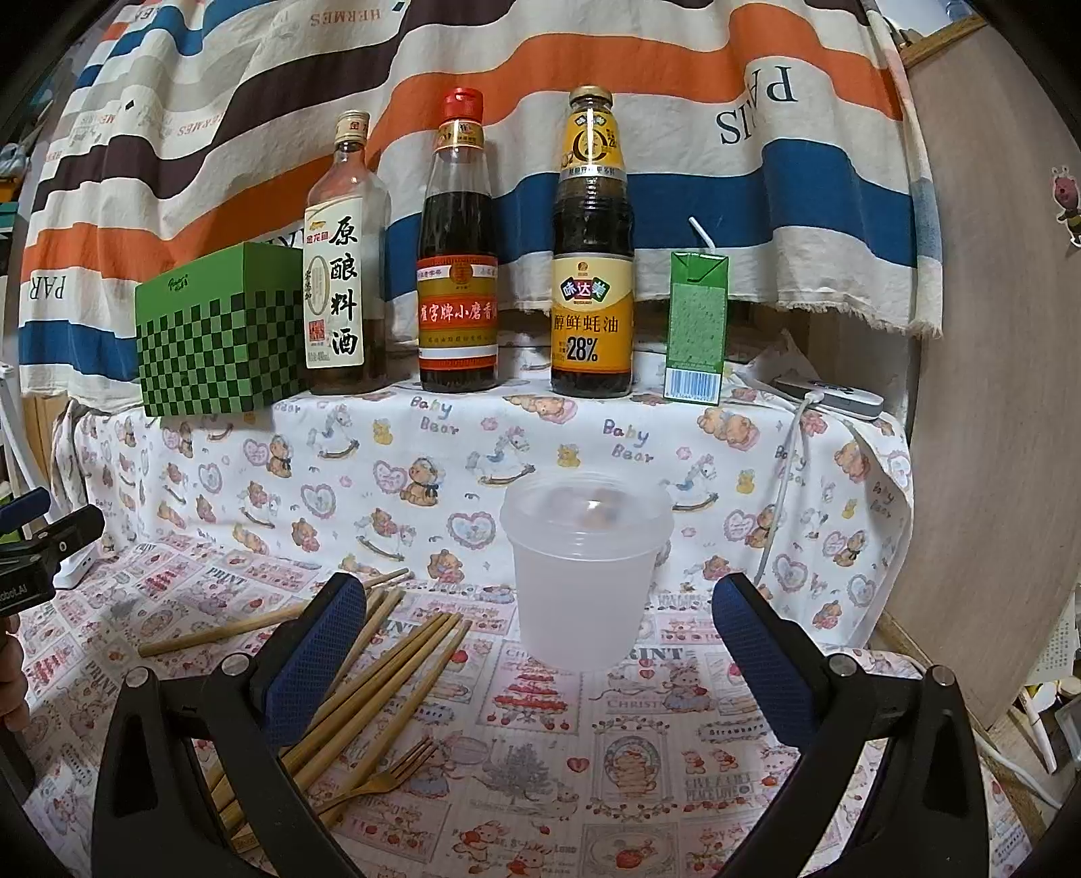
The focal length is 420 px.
- the translucent plastic cup est. width (cm): 7.8
- nearest to cam (the green juice carton|the wooden fork): wooden fork
- sensor-to-sesame oil bottle at (460, 271) distance (cm): 27.4
- depth of the oyster sauce bottle at (593, 271) (cm): 25.6
- the green juice carton at (696, 325) to the patchwork-print tablecloth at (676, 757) straight line (cm): 26.6
